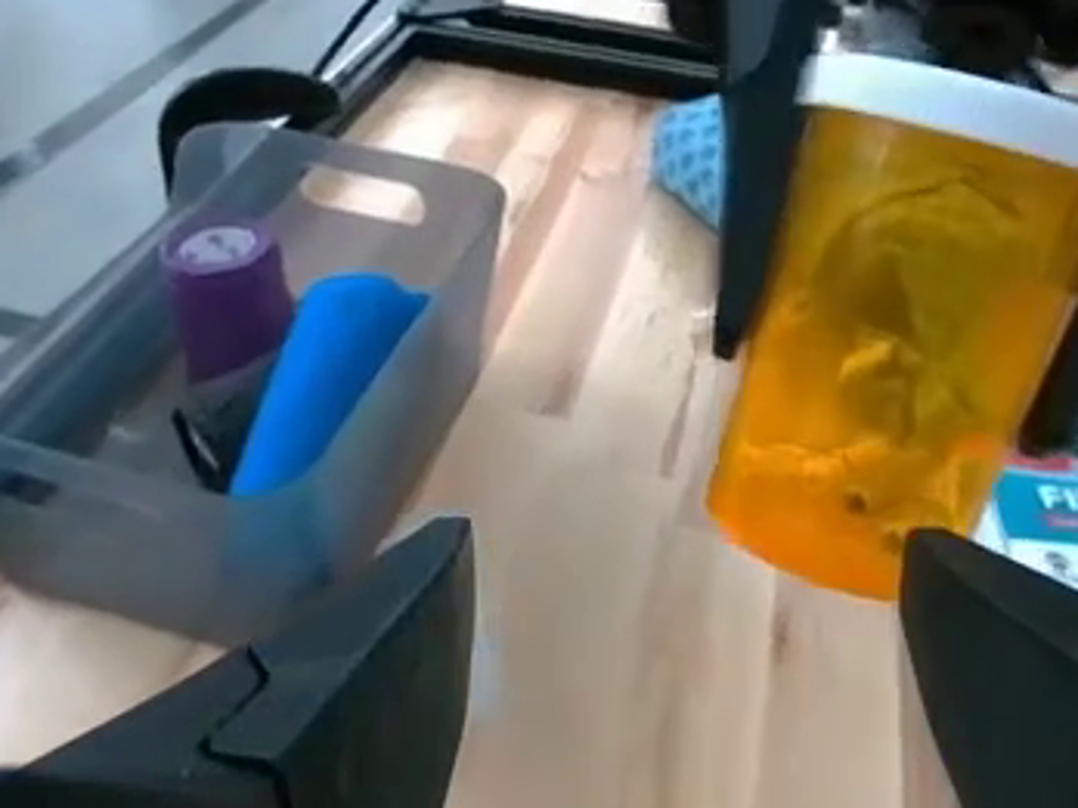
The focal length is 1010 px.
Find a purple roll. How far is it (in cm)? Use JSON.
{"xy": [218, 258], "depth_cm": 38.8}
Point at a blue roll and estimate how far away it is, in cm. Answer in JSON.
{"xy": [357, 314], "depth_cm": 33.8}
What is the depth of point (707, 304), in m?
0.489
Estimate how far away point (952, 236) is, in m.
0.121
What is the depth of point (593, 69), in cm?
66.5
